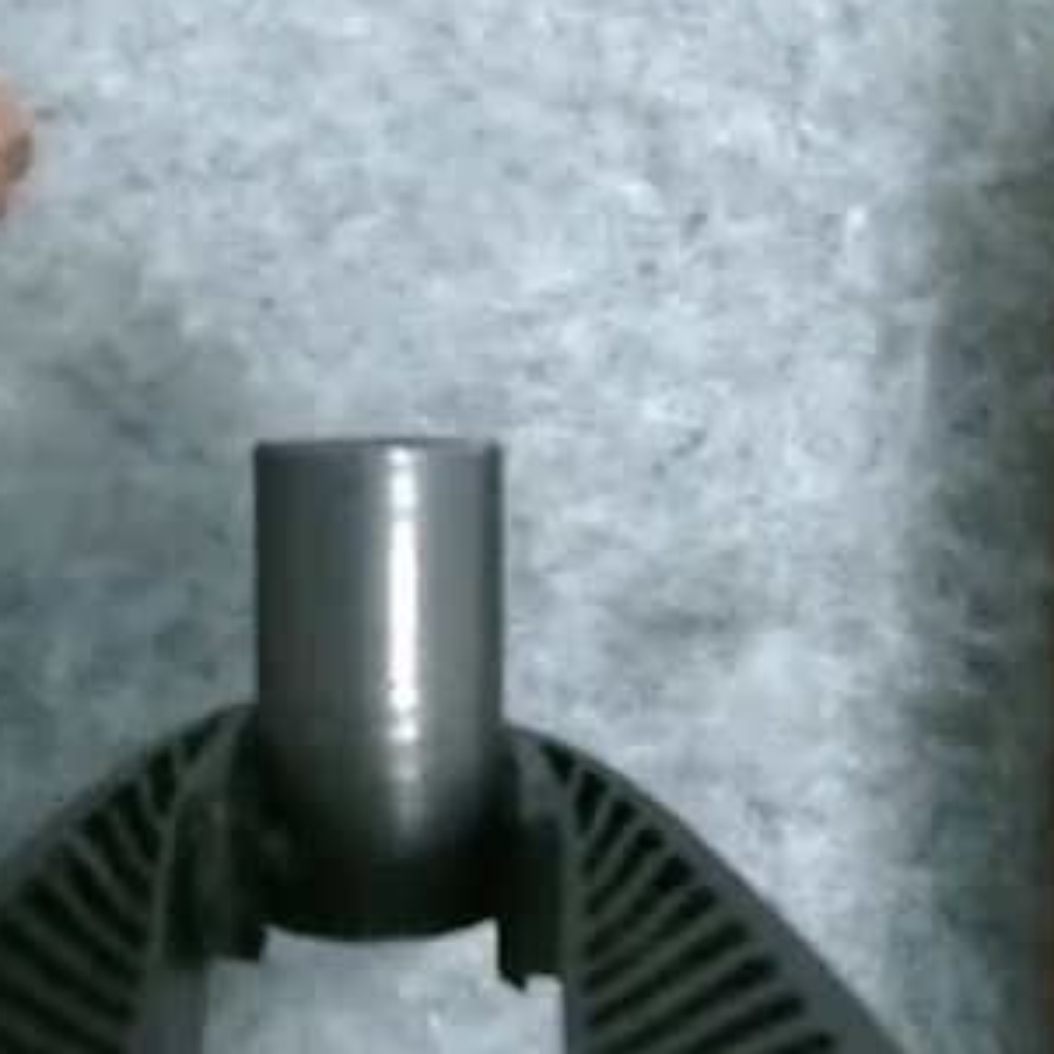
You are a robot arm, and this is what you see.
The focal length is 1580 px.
How wide is the dark sleeve, so I know how far to open the claw (millimeters)? A rough figure will do. Tell me briefly.
roughly 18mm
Give me the depth of the dark sleeve. Report lengths in millimeters. A rough figure will do. Answer in a sentence.
It's roughly 114mm from the lens.
Give me the longest visible dimension of the dark sleeve. Report lengths in millimeters. A rough figure will do. Tell me briefly.
Maybe 36mm.
